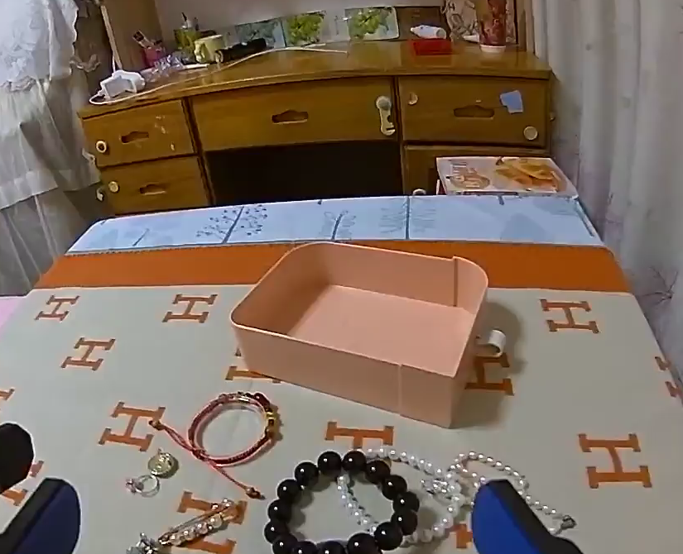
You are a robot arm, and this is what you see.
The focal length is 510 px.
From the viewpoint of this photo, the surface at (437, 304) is 43.3 centimeters away.
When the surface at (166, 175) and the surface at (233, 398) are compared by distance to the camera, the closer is the surface at (233, 398).
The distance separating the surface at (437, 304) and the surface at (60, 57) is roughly 135.1 centimeters.
